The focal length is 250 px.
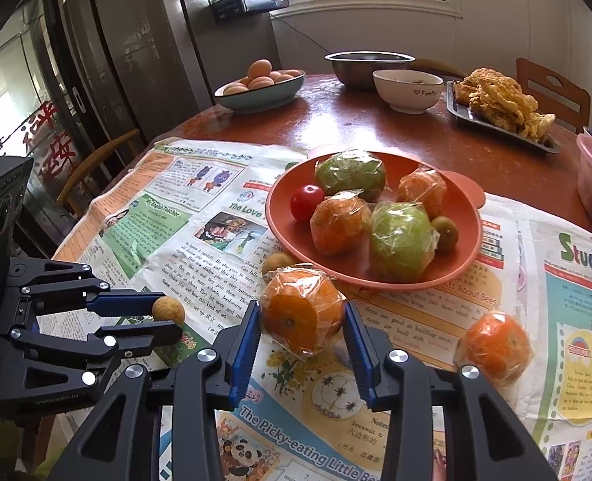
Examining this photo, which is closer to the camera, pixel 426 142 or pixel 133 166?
pixel 426 142

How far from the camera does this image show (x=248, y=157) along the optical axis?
0.283 metres

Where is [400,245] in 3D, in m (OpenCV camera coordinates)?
(0.054, 0.002, 0.122)

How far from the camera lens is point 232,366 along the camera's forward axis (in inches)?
2.93

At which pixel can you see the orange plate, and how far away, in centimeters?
(462, 259), 12.4 centimeters

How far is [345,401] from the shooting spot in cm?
10.9

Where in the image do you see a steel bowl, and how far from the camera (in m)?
[367,66], 0.356 m

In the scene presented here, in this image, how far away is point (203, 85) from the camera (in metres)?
0.713

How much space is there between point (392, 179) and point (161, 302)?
8.04 inches

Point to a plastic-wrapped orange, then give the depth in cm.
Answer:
(301, 309), 9.9 cm

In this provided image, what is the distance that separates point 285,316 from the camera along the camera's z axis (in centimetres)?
10.1

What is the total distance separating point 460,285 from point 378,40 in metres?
1.201

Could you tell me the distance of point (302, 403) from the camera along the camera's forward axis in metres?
0.111

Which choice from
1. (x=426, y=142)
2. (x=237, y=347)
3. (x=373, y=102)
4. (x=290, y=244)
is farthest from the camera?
(x=373, y=102)

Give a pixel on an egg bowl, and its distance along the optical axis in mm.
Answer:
(260,90), 362 mm

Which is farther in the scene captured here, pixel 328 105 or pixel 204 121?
pixel 204 121

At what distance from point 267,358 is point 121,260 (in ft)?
0.609

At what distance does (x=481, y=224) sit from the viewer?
0.132 m

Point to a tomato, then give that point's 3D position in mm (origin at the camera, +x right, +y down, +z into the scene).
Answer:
[306,196], at (8, -31, 175)

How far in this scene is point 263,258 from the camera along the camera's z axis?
181mm

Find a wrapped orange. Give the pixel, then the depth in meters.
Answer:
(495,345), 0.082 meters

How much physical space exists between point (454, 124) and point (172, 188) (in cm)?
40.6

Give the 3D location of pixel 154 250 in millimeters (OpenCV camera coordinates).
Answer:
(-134, 9, 209)
